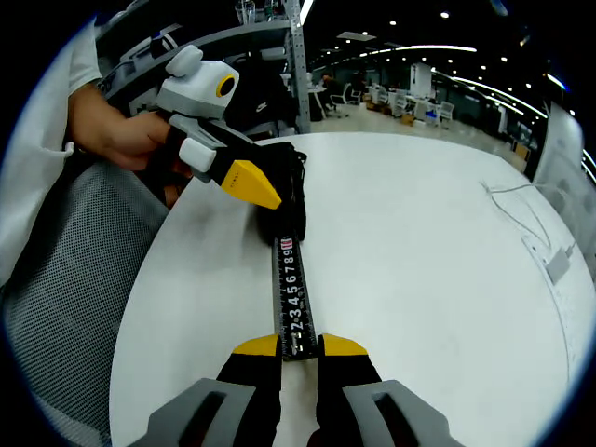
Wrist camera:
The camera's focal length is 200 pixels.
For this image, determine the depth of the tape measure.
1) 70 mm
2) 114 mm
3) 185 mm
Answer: 2
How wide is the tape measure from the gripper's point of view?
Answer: 22 mm
